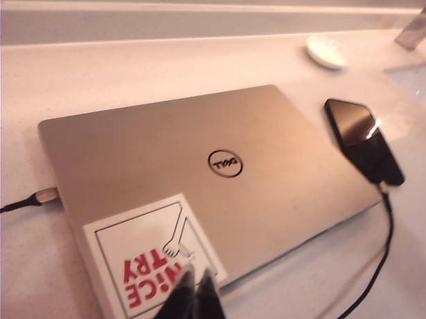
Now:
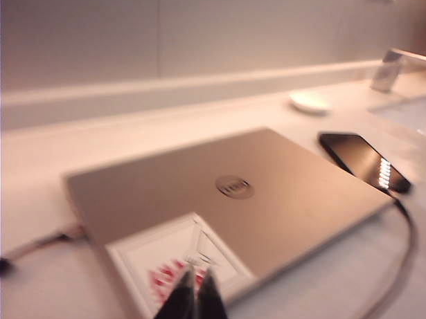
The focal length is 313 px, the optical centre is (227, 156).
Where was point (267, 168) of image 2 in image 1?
[263, 141]
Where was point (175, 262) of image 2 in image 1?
[153, 252]
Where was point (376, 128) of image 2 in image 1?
[387, 97]
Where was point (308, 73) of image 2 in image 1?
[332, 13]
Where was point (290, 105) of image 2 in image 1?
[304, 52]
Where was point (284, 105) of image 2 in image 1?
[298, 50]
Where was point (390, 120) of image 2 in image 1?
[404, 89]
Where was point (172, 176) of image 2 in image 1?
[160, 139]
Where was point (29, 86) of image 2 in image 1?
out of view
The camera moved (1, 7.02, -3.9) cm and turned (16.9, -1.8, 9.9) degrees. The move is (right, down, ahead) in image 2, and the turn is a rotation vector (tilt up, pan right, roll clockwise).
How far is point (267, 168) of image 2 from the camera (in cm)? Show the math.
Match in image 1: (263, 141)
Lens distortion: small
Corrected for the turn = (263, 141) rotated by (-16.9, 1.8, -9.9) degrees = (279, 227)
Disparity in y = 227 - 168 = 59 px
Pixels from centre = 227 - 156 = 71 px
Depth = (focal length × move down - pixels from centre × move ahead) / disparity = (313 × 7.02 - 71 × (-3.9)) / 59 = (2197.26 - (-276.9)) / 59 = 2474.16 / 59 = 41.9 cm
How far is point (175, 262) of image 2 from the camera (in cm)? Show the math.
Match in image 1: (153, 252)
Lens distortion: small
Corrected for the turn = (153, 252) rotated by (-16.9, 1.8, -9.9) degrees = (181, 378)
Disparity in y = 378 - 262 = 116 px
Pixels from centre = 378 - 156 = 222 px
Depth = (focal length × move down - pixels from centre × move ahead) / disparity = (313 × 7.02 - 222 × (-3.9)) / 116 = (2197.26 - (-865.8)) / 116 = 3063.06 / 116 = 26.4 cm
